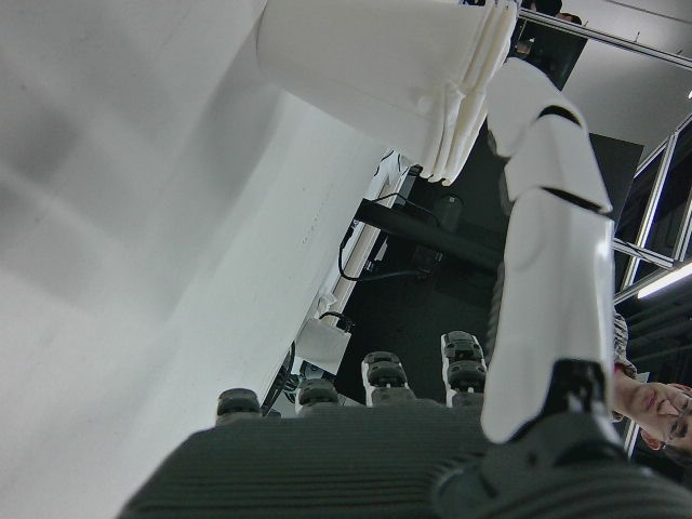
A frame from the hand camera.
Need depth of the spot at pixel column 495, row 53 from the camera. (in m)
Somewhere near 0.221 m.
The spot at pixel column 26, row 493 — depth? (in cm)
Around 22.1 cm.
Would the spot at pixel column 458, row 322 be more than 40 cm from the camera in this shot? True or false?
True.
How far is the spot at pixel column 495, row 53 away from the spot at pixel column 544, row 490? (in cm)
My estimate is 19.8 cm.
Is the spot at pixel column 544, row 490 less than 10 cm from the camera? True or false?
True.
